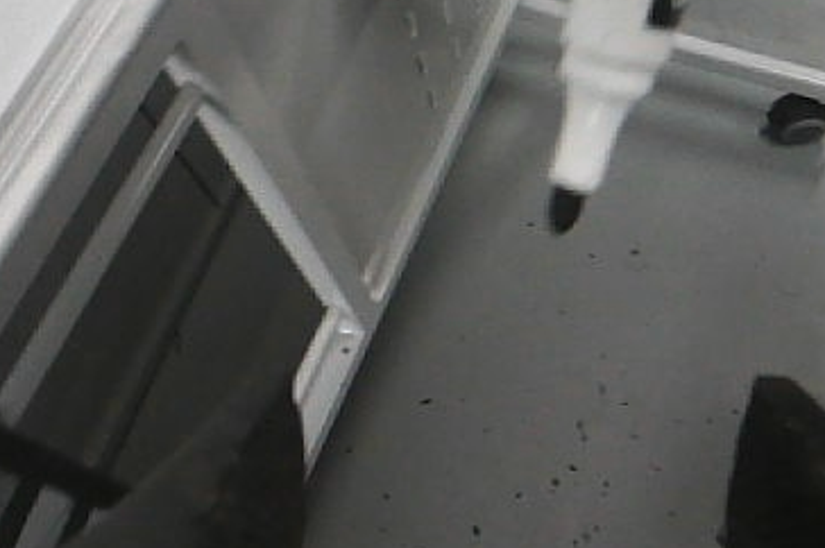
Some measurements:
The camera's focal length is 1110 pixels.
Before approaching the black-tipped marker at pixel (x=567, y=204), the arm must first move 0.7 centimeters to the right and 1.2 centimeters up.
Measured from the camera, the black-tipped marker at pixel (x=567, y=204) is 14.7 centimeters away.
